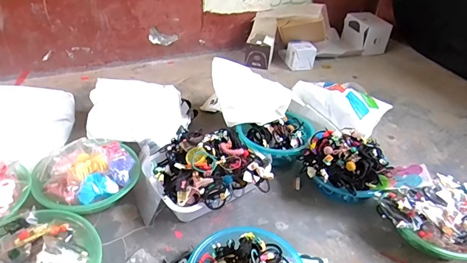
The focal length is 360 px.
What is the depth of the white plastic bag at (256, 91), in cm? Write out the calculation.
Edge pixels: (214, 91), (291, 91)
Real size ≈ 23.8 cm
Size in pixels = 291 - 214 = 77 px
Distance from the camera = focal length × real size / size in pixels = 360 × 23.8 / 77 = 111.3 cm
